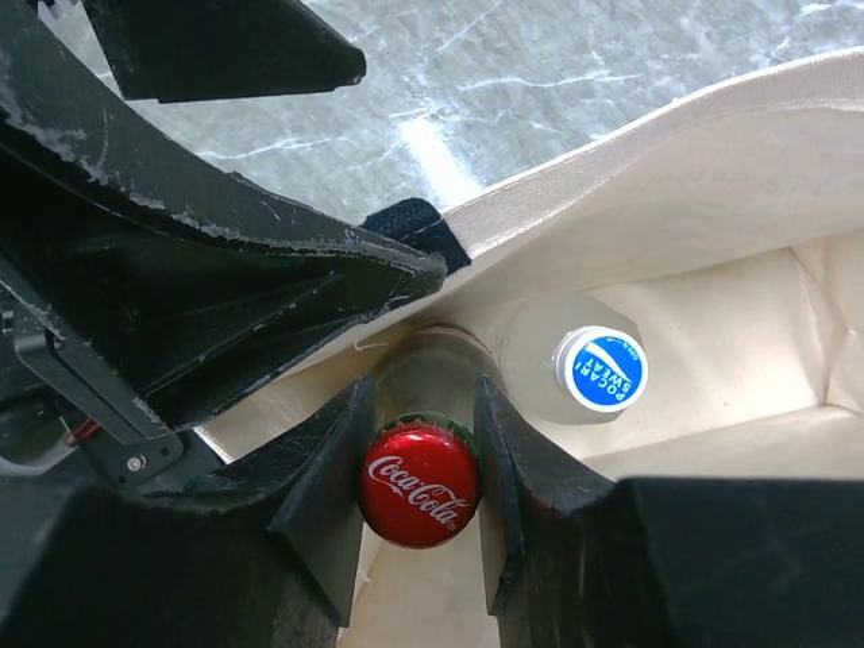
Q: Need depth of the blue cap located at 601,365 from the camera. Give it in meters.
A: around 0.185 meters
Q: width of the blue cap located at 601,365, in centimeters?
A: around 3.1 centimeters
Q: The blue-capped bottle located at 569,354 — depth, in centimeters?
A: around 18.5 centimeters
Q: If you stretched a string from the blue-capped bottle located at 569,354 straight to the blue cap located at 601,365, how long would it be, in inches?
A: around 0.5 inches
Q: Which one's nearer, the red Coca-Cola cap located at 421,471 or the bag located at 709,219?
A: the red Coca-Cola cap
